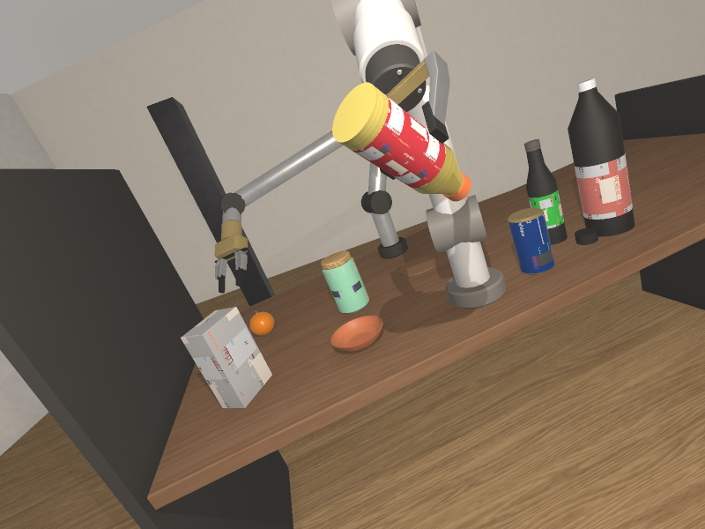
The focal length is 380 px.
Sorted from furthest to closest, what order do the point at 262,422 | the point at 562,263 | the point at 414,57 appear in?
1. the point at 562,263
2. the point at 262,422
3. the point at 414,57

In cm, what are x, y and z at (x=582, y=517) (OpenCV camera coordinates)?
(56.6, 62.5, 92.9)

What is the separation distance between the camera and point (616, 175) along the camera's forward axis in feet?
2.435

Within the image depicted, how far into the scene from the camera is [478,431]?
1.272m

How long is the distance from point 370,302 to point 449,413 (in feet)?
2.370

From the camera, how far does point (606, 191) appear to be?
756mm

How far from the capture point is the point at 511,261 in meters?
0.849

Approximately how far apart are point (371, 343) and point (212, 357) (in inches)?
11.47

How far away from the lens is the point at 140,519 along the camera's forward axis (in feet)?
1.891

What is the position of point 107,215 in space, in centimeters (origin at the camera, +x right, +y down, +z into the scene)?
(-57.4, -11.5, 88.4)

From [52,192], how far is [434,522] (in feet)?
3.983

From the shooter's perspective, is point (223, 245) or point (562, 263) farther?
point (223, 245)

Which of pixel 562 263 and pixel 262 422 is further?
pixel 562 263

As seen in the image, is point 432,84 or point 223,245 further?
point 223,245

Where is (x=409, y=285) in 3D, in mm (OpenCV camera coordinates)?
(141, 51, 935)

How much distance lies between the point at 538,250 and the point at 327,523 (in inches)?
40.74

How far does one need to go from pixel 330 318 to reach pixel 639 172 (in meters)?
0.952

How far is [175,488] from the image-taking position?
58.8 centimetres

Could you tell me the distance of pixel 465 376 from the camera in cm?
154.0

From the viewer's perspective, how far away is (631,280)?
1708 millimetres

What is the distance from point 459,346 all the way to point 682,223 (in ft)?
1.687

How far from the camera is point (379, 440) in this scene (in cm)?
139.7

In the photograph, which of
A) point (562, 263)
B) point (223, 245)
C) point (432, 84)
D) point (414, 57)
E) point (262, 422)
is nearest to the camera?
point (432, 84)
